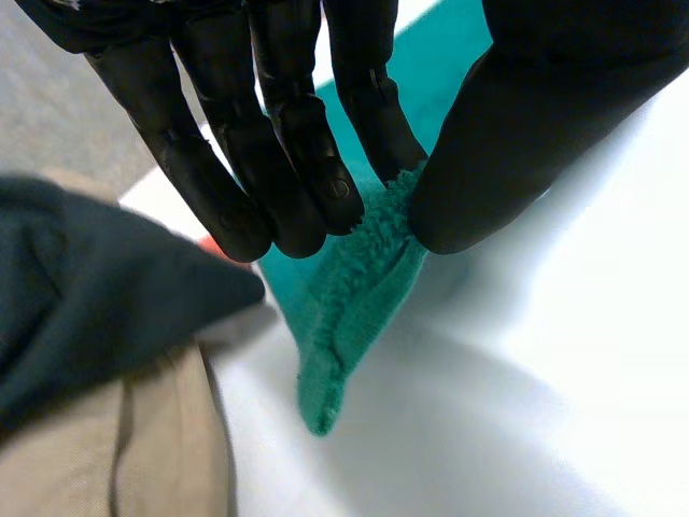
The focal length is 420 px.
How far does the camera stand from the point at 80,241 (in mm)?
202

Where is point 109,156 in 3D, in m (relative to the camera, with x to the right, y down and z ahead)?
(-0.323, -0.144, 0.573)

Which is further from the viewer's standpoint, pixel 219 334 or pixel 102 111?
pixel 102 111

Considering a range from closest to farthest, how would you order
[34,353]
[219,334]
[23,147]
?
[34,353] < [219,334] < [23,147]

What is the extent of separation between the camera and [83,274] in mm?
194

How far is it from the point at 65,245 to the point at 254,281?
0.092 m

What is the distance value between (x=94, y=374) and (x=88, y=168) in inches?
18.48

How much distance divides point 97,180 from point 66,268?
0.441 metres

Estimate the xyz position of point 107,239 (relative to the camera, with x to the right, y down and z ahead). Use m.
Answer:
(-0.115, -0.011, 0.202)

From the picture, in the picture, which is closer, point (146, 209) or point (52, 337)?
point (52, 337)

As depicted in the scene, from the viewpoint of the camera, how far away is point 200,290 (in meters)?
0.213

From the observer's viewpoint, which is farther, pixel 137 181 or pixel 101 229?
pixel 137 181

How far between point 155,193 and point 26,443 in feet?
1.393

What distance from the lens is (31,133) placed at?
1.692 ft

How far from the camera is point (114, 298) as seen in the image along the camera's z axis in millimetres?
194

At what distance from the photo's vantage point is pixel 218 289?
0.708 ft

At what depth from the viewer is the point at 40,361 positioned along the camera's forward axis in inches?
6.99

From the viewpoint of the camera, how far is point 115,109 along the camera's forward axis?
1.845 feet

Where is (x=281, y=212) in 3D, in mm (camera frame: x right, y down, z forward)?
(-18, -14, 118)

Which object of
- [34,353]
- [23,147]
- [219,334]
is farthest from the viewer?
[23,147]

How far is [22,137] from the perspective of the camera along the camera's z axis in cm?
51.1
